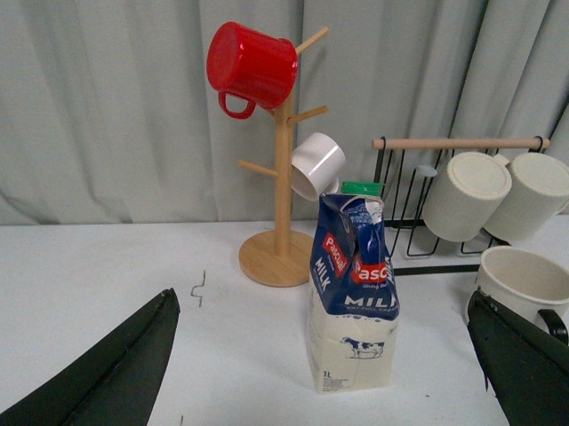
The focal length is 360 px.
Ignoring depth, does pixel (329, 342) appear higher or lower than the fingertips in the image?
Pixel (329, 342) is lower in the image.
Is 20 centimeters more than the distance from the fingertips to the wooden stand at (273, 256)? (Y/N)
N.
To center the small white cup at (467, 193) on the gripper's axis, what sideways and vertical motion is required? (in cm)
Go 20.1 centimeters to the right and 10.8 centimeters down.
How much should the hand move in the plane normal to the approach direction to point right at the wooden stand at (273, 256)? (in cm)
To line the gripper up with the wooden stand at (273, 256) in its own frame, it should move 2.4 centimeters to the left and 23.3 centimeters down.
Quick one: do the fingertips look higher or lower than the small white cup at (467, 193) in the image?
In the image, the fingertips appear lower than the small white cup at (467, 193).
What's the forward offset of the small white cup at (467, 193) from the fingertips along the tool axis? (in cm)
Close to 28.8 centimeters.
